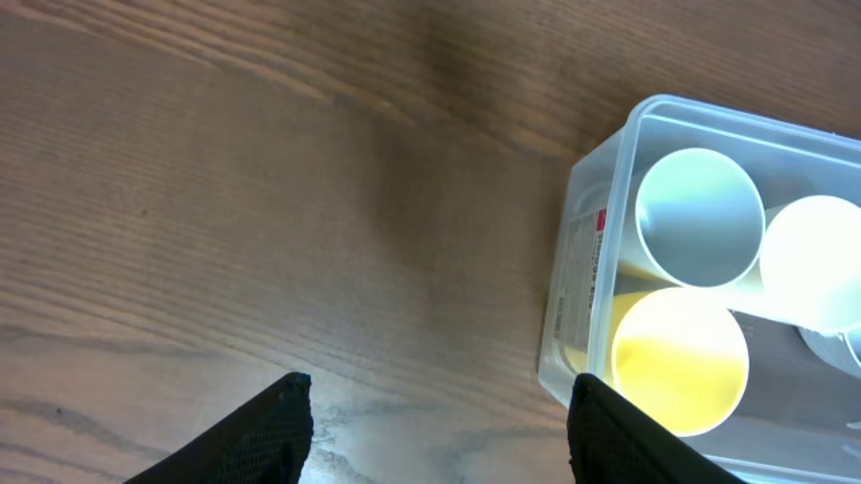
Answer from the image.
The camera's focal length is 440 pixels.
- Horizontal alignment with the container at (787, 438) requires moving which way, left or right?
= right
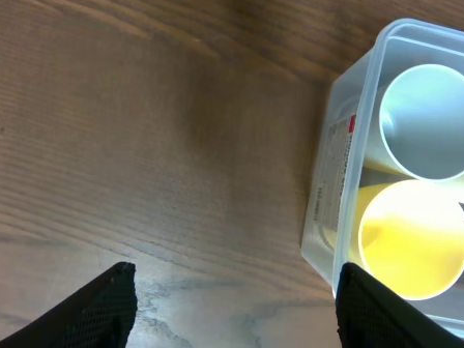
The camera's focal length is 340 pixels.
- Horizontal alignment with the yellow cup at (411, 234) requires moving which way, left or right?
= right
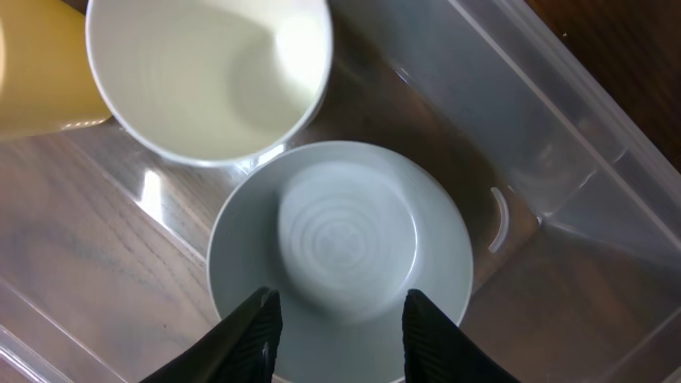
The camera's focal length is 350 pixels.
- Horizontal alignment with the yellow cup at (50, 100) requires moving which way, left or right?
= left
